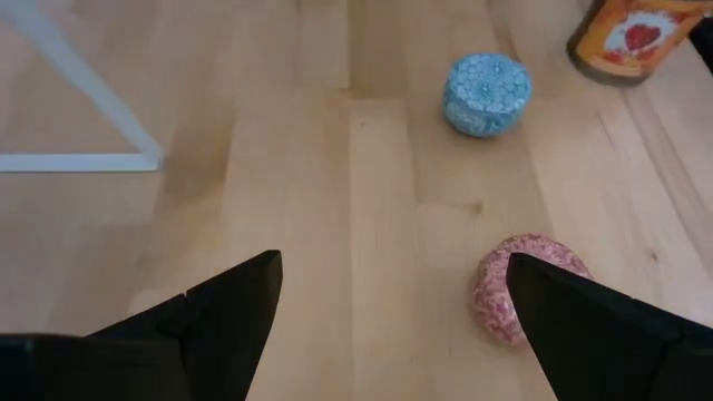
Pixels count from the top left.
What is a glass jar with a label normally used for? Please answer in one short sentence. It is normally used for storing food or other goods.
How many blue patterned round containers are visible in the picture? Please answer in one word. One
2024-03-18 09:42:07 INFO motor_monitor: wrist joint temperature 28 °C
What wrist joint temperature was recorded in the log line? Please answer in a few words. 28 °C
The round blue patterned tin at 488,94 — depth? about 261 mm
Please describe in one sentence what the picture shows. The picture shows a light wooden surface holding a blue patterned round container, a pink patterned round container and part of a jar with an orange label, with dark gripper fingers in the foreground and a white strip forming a corner at the left.
How far should the jaws open to grab the round blue patterned tin at 488,94? about 63 mm
